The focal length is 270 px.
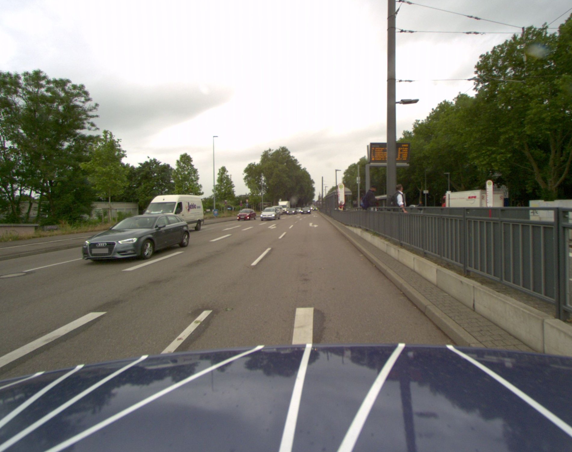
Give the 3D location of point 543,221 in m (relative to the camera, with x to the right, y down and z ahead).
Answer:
(16.13, -0.23, 15.80)

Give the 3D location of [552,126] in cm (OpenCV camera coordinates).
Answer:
(2288, -849, 2103)

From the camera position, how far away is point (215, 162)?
41.4 meters

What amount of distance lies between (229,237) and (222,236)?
110 cm

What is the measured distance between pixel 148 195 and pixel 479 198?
2948 inches

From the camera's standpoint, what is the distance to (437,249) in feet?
14.6

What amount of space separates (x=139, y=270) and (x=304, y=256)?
4766 mm

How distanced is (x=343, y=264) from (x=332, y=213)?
2361 cm

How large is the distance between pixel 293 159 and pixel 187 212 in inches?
2364

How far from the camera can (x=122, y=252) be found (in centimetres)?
846

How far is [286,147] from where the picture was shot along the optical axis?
76.1m

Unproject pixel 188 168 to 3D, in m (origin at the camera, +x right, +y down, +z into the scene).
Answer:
(-12.15, -7.30, 35.29)

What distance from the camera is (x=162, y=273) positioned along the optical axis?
754 cm

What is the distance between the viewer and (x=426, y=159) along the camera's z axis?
45471mm

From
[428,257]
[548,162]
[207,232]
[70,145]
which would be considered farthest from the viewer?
[70,145]

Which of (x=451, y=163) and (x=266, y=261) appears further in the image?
(x=451, y=163)

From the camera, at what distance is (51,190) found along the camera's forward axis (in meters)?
31.1

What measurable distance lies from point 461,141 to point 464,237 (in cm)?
3829

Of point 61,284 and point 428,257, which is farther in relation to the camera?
point 61,284

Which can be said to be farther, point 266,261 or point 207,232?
point 207,232

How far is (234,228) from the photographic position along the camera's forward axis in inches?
873

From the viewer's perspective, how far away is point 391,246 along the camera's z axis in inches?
292

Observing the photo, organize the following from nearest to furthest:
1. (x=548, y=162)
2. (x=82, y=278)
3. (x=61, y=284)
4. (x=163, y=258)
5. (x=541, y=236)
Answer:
(x=61, y=284)
(x=82, y=278)
(x=163, y=258)
(x=541, y=236)
(x=548, y=162)
